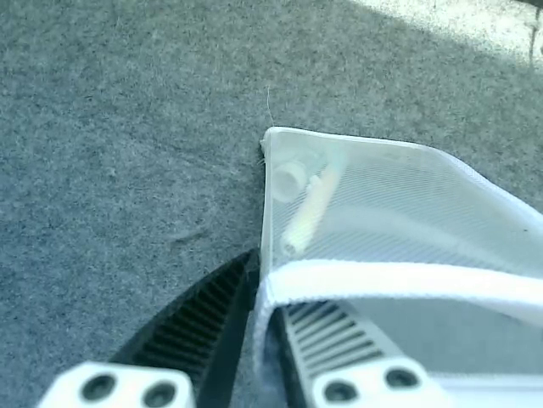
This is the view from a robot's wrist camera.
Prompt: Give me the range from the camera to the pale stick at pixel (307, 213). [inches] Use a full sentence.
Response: Along the camera's viewing axis, the pale stick at pixel (307, 213) is 10.0 inches out.

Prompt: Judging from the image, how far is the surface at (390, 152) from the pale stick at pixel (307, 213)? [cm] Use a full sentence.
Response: The real-world distance between the surface at (390, 152) and the pale stick at pixel (307, 213) is approximately 8.2 centimeters.

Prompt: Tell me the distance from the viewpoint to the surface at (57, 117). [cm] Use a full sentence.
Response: Looking through the camera, the surface at (57, 117) is about 29.7 centimeters away.

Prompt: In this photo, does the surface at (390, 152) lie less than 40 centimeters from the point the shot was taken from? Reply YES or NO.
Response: YES

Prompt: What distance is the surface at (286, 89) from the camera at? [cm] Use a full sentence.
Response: The depth of the surface at (286, 89) is 29.7 centimeters.

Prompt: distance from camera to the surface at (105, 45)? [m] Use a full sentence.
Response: The camera sees the surface at (105, 45) at a depth of 0.304 meters.

